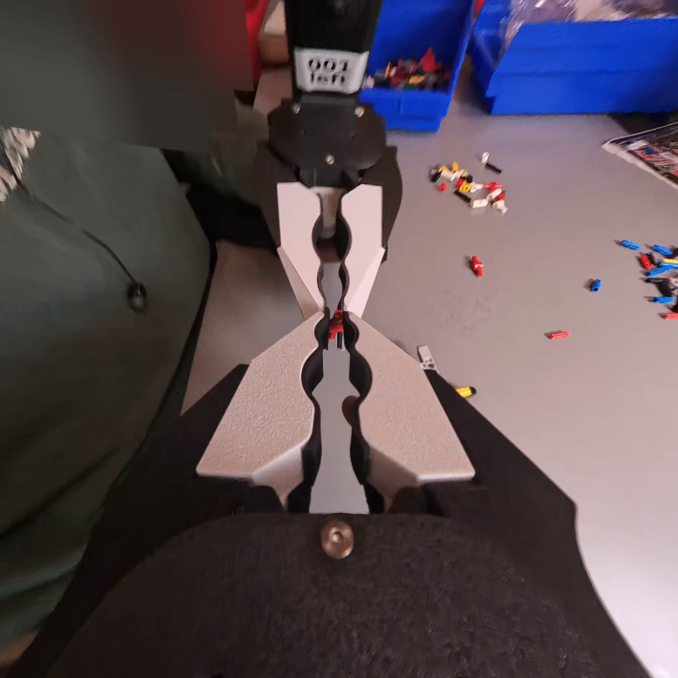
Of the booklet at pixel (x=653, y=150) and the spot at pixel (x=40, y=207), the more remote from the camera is the booklet at pixel (x=653, y=150).
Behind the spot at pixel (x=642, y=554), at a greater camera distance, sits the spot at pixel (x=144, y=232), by 0.061 m.
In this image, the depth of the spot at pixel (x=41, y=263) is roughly 0.165 m.
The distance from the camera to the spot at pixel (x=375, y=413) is 0.078 m.
